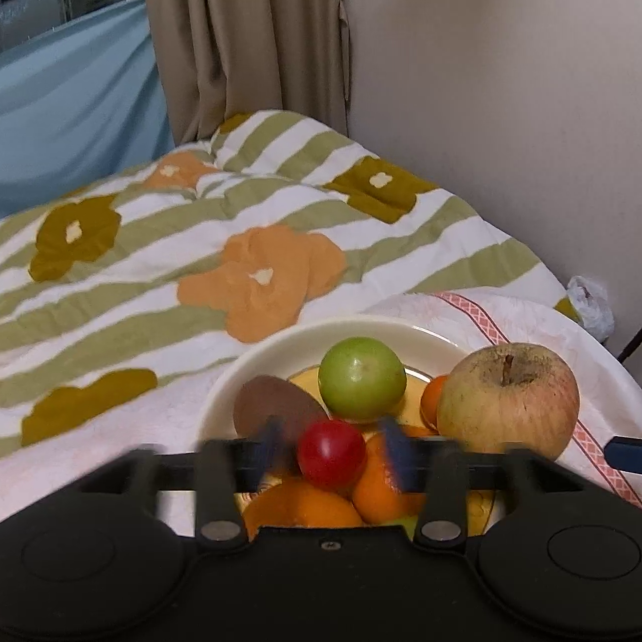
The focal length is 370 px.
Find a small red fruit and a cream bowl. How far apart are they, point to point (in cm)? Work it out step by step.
Small red fruit: at (332, 452), depth ~ 15.8 cm
Cream bowl: at (258, 357), depth ~ 23.0 cm
Gap in the image plane ~ 6.0 cm
Depth gap = 23.0 - 15.8 = 7.2 cm
Total distance = sqrt(gap in the image plane**2 + depth gap**2) = sqrt(6.0**2 + 7.2**2) = 9.4 cm
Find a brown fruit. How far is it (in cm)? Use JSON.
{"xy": [273, 405], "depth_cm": 20.2}
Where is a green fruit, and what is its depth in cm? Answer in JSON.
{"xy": [362, 380], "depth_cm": 20.4}
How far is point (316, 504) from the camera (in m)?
0.15
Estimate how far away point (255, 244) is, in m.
0.64
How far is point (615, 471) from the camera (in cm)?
20.0
